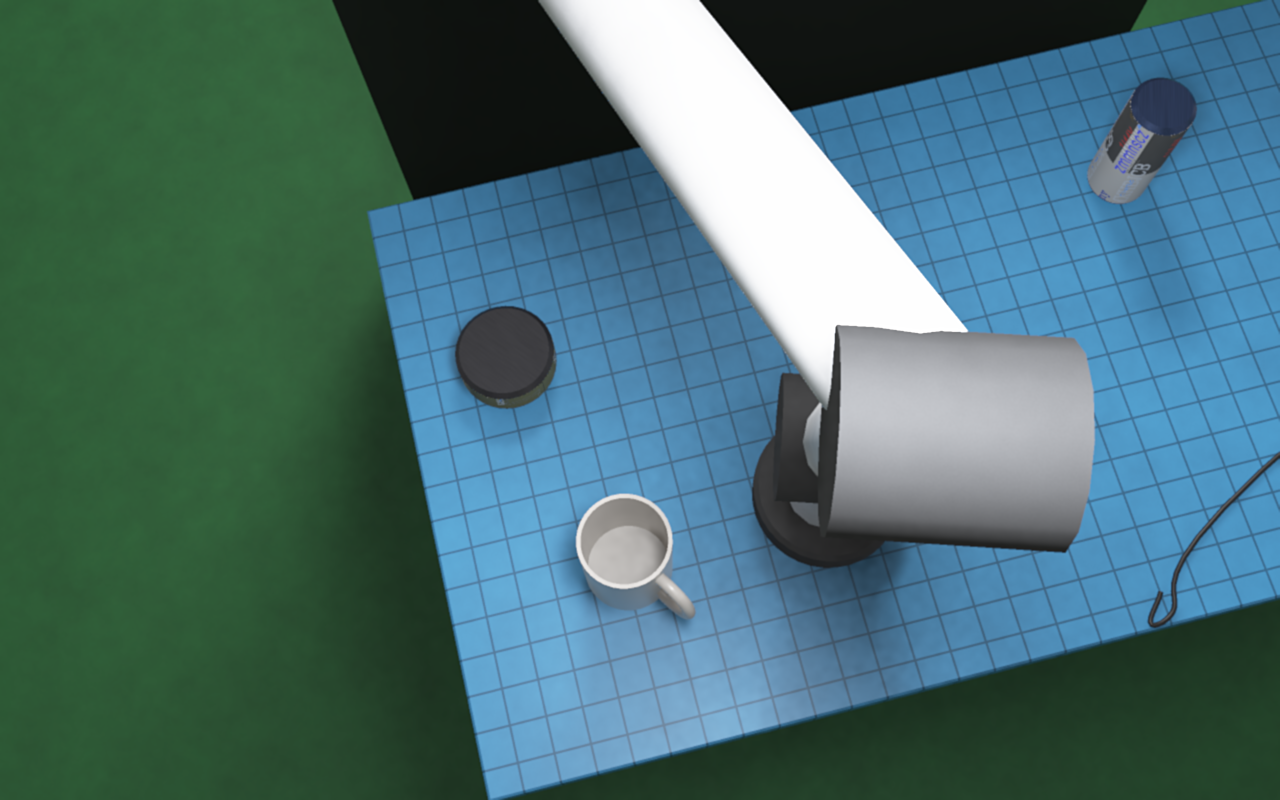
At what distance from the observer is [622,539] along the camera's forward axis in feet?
3.774

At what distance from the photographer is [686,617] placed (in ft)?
3.530

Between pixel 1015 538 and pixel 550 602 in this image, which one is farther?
pixel 550 602

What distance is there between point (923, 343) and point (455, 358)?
2.151 ft

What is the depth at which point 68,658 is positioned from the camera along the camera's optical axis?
1876 millimetres

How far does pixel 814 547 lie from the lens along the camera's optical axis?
1.113 metres

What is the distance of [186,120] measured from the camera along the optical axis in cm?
212.9

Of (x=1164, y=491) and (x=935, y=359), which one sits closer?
(x=935, y=359)

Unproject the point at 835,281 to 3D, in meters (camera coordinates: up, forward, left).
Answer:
(0.053, 0.617, -0.088)

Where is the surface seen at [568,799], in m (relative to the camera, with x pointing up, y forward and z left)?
(-0.524, 1.802, 0.094)

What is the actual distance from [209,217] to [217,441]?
0.356 metres

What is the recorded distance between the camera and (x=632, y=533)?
3.778ft

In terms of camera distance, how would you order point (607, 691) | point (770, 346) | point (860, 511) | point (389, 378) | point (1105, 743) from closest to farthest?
1. point (860, 511)
2. point (607, 691)
3. point (770, 346)
4. point (1105, 743)
5. point (389, 378)

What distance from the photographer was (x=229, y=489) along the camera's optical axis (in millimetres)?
1944

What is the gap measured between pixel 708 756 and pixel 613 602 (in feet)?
2.549

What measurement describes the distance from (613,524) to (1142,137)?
21.20 inches

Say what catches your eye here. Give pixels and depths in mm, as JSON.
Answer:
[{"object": "can", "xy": [1141, 140], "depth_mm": 1132}]

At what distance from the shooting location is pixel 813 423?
900 millimetres
